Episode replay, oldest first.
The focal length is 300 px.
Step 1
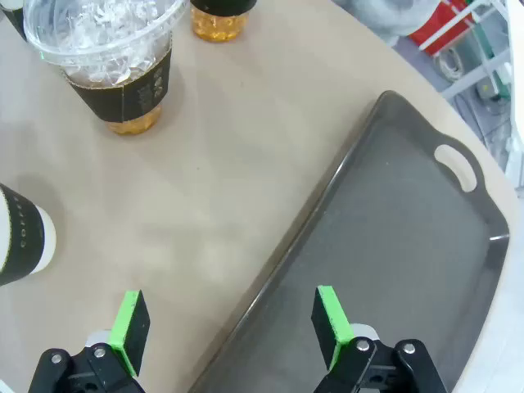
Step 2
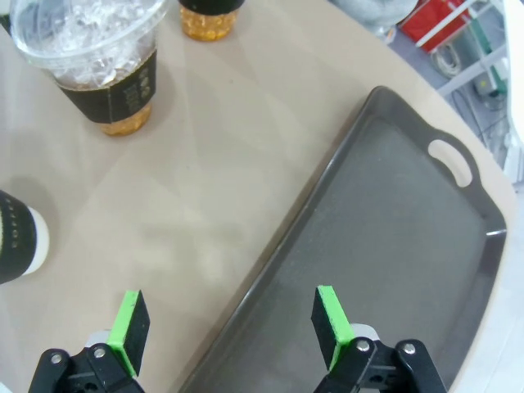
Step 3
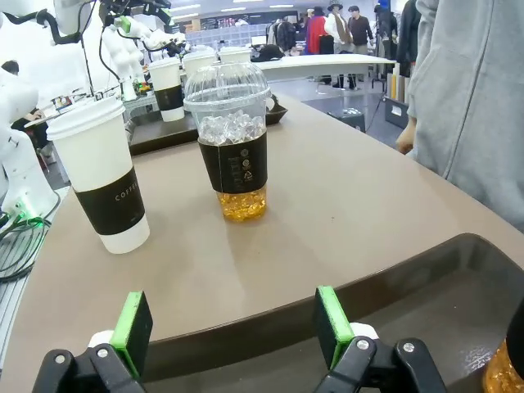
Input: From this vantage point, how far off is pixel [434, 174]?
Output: Roughly 0.397 metres
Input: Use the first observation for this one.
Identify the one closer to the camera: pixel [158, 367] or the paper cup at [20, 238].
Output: The paper cup at [20, 238]
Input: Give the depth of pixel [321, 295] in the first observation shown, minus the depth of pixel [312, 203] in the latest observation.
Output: -0.246 metres
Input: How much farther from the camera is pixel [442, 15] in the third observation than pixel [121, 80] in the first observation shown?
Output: 0.207 metres
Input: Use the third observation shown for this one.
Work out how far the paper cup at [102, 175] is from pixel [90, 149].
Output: Roughly 0.030 metres
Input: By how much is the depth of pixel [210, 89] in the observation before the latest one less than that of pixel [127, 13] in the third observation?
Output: 0.193 metres
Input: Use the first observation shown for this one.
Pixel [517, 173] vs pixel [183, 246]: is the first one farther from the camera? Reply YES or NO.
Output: YES
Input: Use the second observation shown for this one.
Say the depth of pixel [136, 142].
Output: Roughly 0.242 metres
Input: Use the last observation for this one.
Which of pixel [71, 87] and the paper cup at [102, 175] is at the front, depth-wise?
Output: The paper cup at [102, 175]
